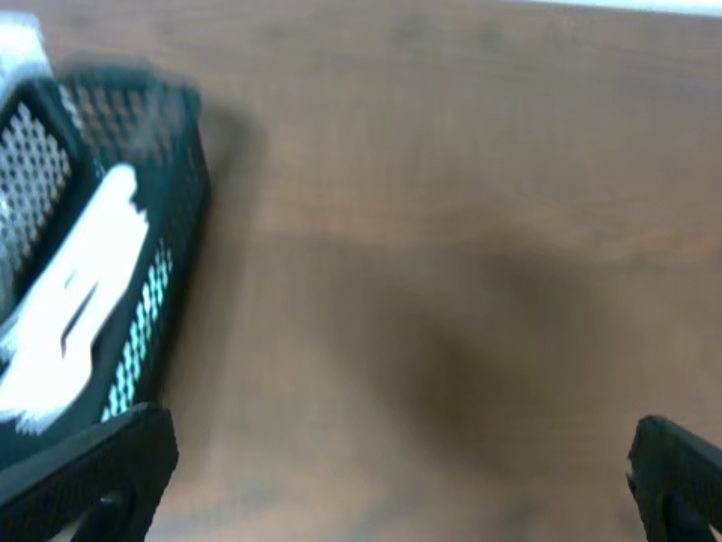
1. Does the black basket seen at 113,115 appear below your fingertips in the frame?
No.
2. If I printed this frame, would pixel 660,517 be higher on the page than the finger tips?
No.
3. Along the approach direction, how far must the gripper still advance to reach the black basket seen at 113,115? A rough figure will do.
Along the gripper's pointing direction, the black basket seen at 113,115 lies ahead of the fingertips by 12in.
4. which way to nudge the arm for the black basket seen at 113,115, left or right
Relative to the end effector, the black basket seen at 113,115 falls on the left.
